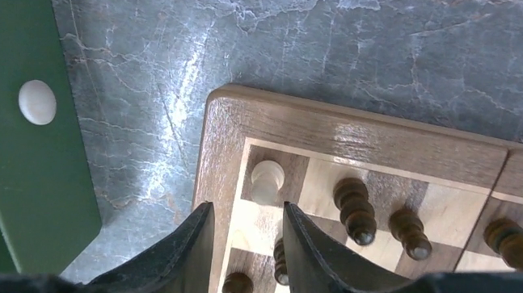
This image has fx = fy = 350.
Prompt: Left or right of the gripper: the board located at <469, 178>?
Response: It's right for the board located at <469, 178>.

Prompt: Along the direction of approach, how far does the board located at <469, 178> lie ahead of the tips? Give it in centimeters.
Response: The board located at <469, 178> is 1.9 cm ahead.

